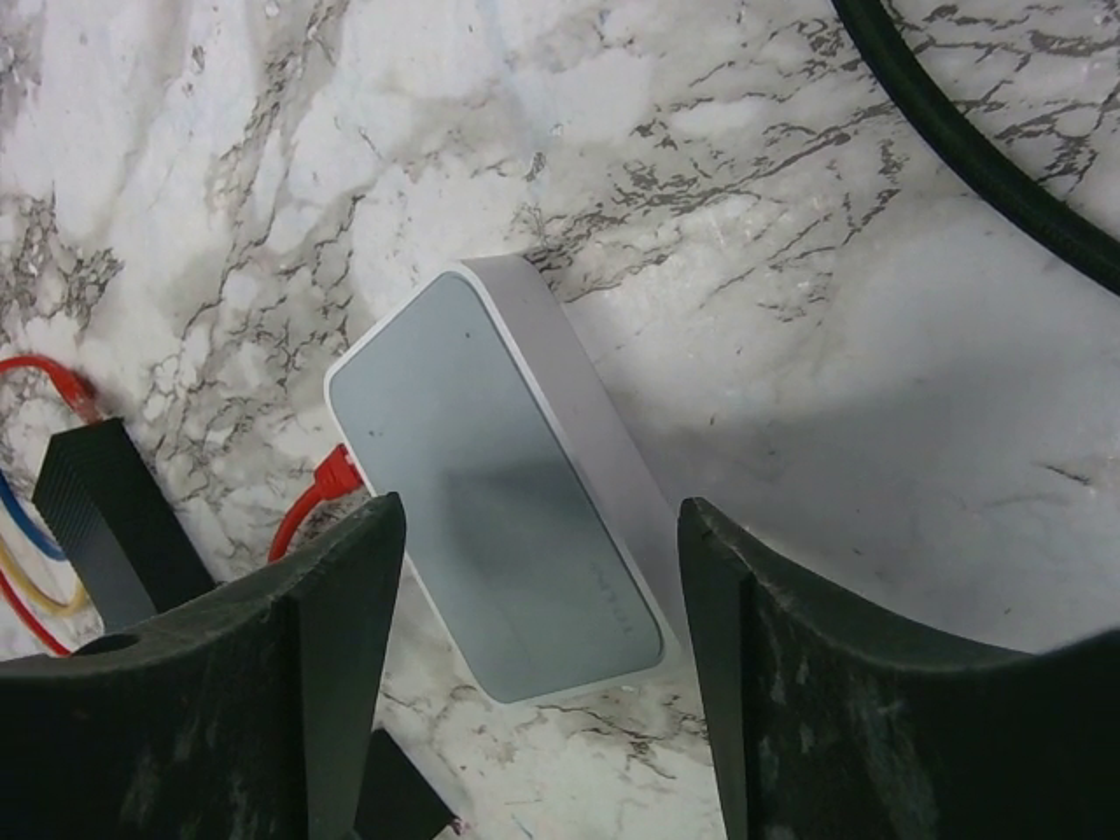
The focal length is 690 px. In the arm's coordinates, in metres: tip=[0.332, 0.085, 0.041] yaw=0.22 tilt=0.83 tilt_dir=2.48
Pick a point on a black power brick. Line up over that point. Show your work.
Black power brick: at (102, 506)
Going straight down, the gripper lands at: (552, 507)
Gap right in the picture ≈ -0.239 m
Gap up in the picture ≈ -0.049 m
Picture right, in the arm's axes = (cos(yaw), sin(yaw)) = (cos(0.22), sin(0.22)) = (0.976, 0.218)
Picture up, in the arm's axes = (-sin(yaw), cos(yaw)) = (-0.218, 0.976)
Move = gap right * picture right + gap up * picture up = -0.239 * (0.976, 0.218) + (-0.049) * (-0.218, 0.976) = (-0.223, -0.100) m
Goal = tip + move = (0.332, 0.085) + (-0.223, -0.100) = (0.109, -0.015) m
Distance to move = sqrt((-0.223)^2 + (-0.100)^2) = 0.244 m
Lined up already (within 0.02 m)? 0.244 >= 0.02, so no
